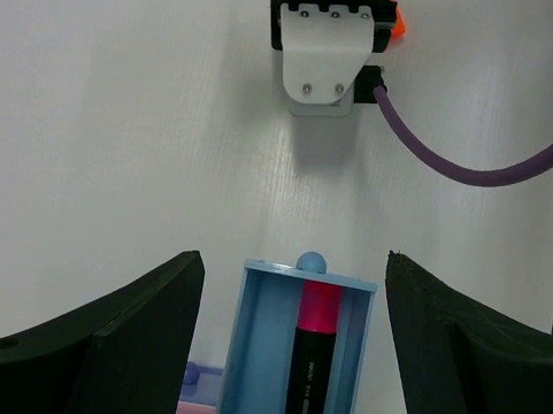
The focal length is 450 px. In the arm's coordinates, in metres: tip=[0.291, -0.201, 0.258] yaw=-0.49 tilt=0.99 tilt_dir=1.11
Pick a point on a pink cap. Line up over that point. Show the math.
Pink cap: at (320, 299)
Spot straight below the gripper: (308, 264)
Error right in the picture: about 0.006 m
Error up in the picture: about -0.023 m
Picture right, in the arm's axes = (cos(yaw), sin(yaw)) = (cos(-0.49), sin(-0.49)) = (0.882, -0.471)
Picture up, in the arm's axes = (-sin(yaw), cos(yaw)) = (0.471, 0.882)
Move = error right * picture right + error up * picture up = 0.006 * (0.882, -0.471) + (-0.023) * (0.471, 0.882) = (-0.006, -0.023) m
Target = tip + move = (0.291, -0.201) + (-0.006, -0.023) = (0.285, -0.224) m
Distance to move = sqrt((-0.006)^2 + (-0.023)^2) = 0.024 m
Lined up before moving (within 0.02 m)? 0.024 >= 0.02, so no
